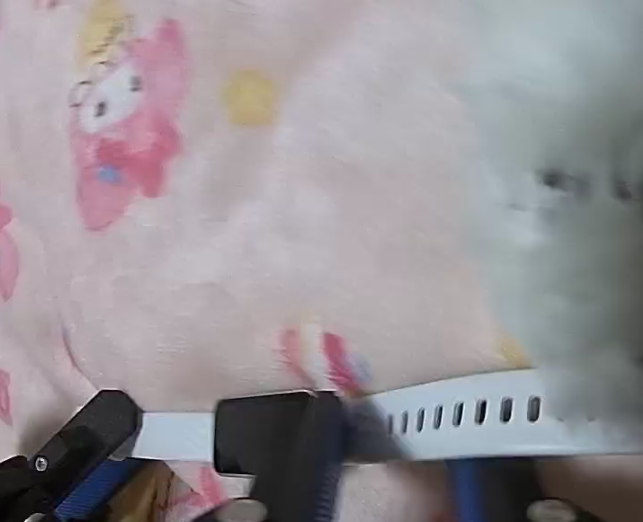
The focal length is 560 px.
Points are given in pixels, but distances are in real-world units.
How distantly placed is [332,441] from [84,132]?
17.9 cm

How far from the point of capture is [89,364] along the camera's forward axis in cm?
21.5

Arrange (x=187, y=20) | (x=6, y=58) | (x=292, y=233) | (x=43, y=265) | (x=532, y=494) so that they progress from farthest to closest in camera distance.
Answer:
(x=6, y=58) → (x=43, y=265) → (x=187, y=20) → (x=292, y=233) → (x=532, y=494)

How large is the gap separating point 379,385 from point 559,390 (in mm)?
44

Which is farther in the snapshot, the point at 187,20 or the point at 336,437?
the point at 187,20

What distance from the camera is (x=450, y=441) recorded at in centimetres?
10.0

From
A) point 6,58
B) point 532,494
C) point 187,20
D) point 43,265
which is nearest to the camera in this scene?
point 532,494

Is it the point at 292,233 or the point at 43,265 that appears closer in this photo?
the point at 292,233

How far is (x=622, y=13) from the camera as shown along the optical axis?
0.081 metres

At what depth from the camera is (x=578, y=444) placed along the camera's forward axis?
0.086 meters

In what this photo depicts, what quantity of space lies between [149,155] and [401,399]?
12.5 cm

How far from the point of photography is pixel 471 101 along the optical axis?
0.103m

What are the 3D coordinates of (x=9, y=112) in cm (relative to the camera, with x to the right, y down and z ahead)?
(-18.2, -8.4, 27.6)

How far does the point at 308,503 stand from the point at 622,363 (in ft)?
0.187

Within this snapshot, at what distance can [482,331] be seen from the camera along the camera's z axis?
105 millimetres

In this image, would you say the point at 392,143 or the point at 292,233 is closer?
the point at 392,143

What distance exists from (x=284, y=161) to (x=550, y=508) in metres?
0.105

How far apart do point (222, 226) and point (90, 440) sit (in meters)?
0.094

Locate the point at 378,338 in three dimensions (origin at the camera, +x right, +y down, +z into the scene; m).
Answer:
(0.012, 0.017, 0.122)

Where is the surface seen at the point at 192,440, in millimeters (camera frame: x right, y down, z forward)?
(-40, 53, 158)

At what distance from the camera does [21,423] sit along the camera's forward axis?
0.273 m

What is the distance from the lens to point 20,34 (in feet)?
0.888

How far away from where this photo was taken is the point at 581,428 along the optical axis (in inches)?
3.39
